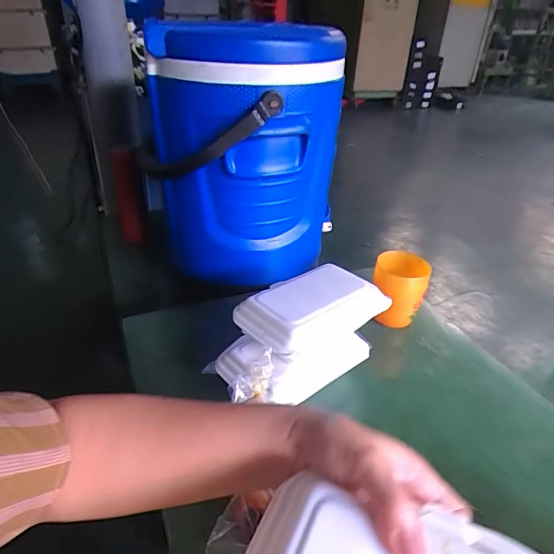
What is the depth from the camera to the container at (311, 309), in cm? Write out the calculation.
Edge pixels: (246, 334), (373, 284)
True size across the line of sight ≈ 17.0 cm
Size in the image = sqrt((373 - 246)^2 + (334 - 284)^2) = 136 px
Focal length ≈ 430 px
Distance = focal length * true size / size in the image = 430 * 17.0 / 136 = 53.8 cm
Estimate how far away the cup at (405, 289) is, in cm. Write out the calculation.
Edge pixels: (400, 250), (400, 328)
True size across the line of sight ≈ 12.3 cm
Size in the image = 328 - 250 = 78 px
Distance = focal length * true size / size in the image = 430 * 12.3 / 78 = 67.8 cm
